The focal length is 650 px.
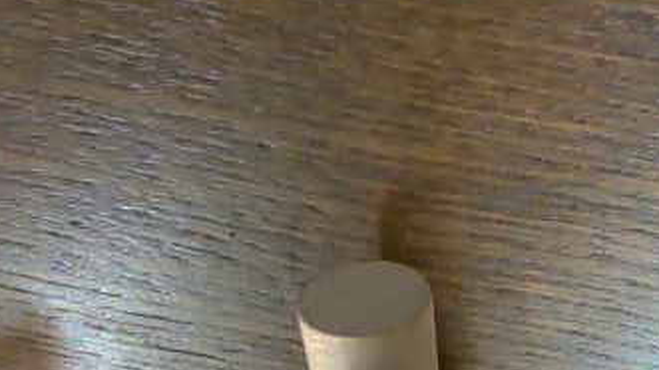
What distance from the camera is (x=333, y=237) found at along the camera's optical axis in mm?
85

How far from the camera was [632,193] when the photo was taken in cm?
7.4

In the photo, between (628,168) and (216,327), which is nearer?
(628,168)

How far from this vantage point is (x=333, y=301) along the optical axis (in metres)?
0.079

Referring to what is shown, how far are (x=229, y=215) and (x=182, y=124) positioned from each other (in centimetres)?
1.3

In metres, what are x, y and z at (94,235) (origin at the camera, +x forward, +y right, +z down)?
(0.093, -0.032, 0.007)

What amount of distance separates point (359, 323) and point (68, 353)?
0.052m

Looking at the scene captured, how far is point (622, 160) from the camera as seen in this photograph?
0.073 m

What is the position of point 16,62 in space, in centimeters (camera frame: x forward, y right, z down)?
(8.7, -3.9, -1.5)

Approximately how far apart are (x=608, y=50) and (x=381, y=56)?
25 millimetres

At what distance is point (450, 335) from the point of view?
0.086 meters

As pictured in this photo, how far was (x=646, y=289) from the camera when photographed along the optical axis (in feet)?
0.254

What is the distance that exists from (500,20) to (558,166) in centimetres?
1.8

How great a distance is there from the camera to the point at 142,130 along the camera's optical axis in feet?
0.282

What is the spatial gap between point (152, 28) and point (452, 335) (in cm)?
5.4

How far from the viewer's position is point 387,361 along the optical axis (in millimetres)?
73

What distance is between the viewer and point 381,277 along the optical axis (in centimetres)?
8.0

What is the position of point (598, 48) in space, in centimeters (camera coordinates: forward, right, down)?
(7.0, 3.0, -1.5)
